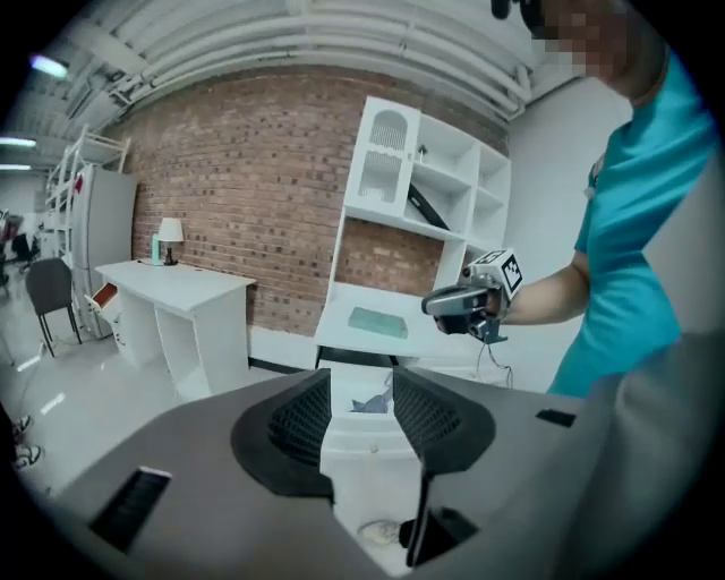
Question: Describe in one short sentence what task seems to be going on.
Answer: Someone appears to be using hand-held grippers to handle items around a white desk with a drawer.

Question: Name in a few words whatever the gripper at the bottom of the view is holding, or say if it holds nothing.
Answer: Nothing, its jaws are empty.

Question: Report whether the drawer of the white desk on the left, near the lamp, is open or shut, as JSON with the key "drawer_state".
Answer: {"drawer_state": "open"}

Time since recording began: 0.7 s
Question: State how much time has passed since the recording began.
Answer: 0.7 seconds

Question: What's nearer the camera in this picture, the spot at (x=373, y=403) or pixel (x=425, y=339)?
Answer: the spot at (x=373, y=403)

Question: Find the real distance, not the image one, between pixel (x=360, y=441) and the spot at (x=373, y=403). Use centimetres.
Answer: 18.0cm

